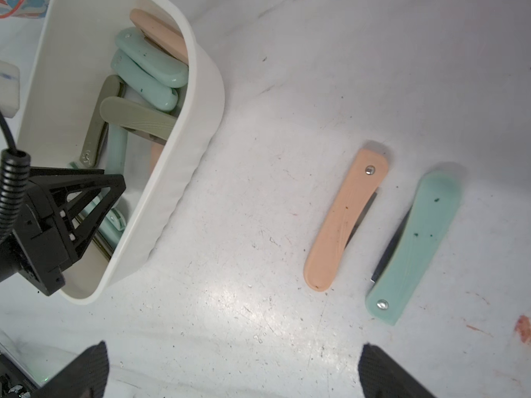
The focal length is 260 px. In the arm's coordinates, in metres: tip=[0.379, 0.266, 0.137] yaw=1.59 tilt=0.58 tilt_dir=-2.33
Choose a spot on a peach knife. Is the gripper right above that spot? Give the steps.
Peach knife: at (345, 222)
Going straight down, the gripper lands at: (299, 272)
Gap right in the picture ≈ 0.033 m
Gap up in the picture ≈ 0.040 m
Picture right, in the arm's axes = (cos(yaw), sin(yaw)) = (cos(1.59), sin(1.59)) = (-0.019, 1.000)
Picture up, in the arm's axes = (-sin(yaw), cos(yaw)) = (-1.000, -0.019)
Move = gap right × picture right + gap up × picture up = 0.033 × (-0.019, 1.000) + 0.040 × (-1.000, -0.019) = (-0.041, 0.032) m
New position = tip + move = (0.379, 0.266) + (-0.041, 0.032) = (0.338, 0.298) m
Length of the move = √((-0.041)² + 0.032²) = 0.052 m
Lined up (within 0.02 m)? 0.052 ≥ 0.02, so no
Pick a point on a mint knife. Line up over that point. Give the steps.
Mint knife: at (413, 245)
Going straight down, the gripper lands at: (299, 272)
Gap right in the picture ≈ 0.073 m
Gap up in the picture ≈ 0.029 m
Picture right, in the arm's axes = (cos(yaw), sin(yaw)) = (cos(1.59), sin(1.59)) = (-0.019, 1.000)
Picture up, in the arm's axes = (-sin(yaw), cos(yaw)) = (-1.000, -0.019)
Move = gap right × picture right + gap up × picture up = 0.073 × (-0.019, 1.000) + 0.029 × (-1.000, -0.019) = (-0.030, 0.072) m
New position = tip + move = (0.379, 0.266) + (-0.030, 0.072) = (0.349, 0.338) m
Length of the move = √((-0.030)² + 0.072²) = 0.078 m
Already lined up (within 0.02 m)? 0.078 ≥ 0.02, so no
